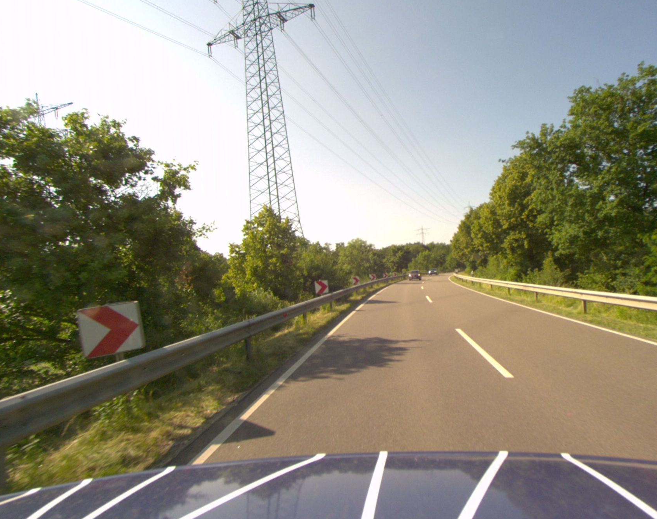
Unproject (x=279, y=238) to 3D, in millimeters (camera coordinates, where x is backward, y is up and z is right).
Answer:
(-19380, 1036, -2399)

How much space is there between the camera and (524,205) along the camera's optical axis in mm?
22017

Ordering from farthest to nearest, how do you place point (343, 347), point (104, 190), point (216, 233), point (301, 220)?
1. point (301, 220)
2. point (216, 233)
3. point (104, 190)
4. point (343, 347)

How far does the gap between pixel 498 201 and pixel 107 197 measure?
908 inches

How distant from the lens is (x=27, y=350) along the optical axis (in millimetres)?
9051

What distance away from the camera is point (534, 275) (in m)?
23.9

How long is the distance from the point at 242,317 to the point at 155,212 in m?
5.84

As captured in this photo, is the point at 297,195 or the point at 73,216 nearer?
the point at 73,216

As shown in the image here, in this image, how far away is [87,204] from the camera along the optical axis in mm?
7819

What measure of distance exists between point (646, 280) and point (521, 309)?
14.7 ft

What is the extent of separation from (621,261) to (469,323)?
809cm

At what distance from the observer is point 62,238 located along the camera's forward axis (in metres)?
7.70

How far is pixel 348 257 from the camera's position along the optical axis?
138ft

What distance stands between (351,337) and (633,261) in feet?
40.3

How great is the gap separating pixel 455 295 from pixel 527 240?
21.3 ft

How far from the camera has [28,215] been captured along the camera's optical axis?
7.48 m

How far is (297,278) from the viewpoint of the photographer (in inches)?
869

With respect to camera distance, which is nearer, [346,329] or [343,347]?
[343,347]

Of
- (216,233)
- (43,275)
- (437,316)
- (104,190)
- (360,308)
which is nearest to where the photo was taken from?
(43,275)

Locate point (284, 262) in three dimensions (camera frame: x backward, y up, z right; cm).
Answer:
(-1845, -17, -206)

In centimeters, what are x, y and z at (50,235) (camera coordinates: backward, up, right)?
(-717, 40, -479)

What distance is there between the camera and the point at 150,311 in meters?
8.27
